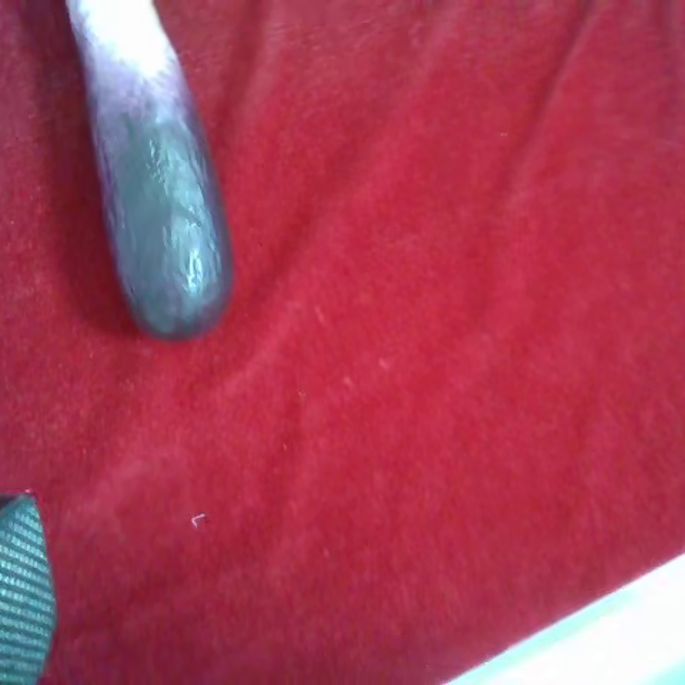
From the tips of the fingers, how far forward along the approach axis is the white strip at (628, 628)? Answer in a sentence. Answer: The gripper's remaining advance to be level with the white strip at (628, 628) is 8.0 inches.
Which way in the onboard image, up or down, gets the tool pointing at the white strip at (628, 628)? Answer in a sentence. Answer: In image space, the end effector points at the white strip at (628, 628) after moving down.
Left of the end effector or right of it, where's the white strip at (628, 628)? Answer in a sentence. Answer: Relative to my fingers, the white strip at (628, 628) is on my right.
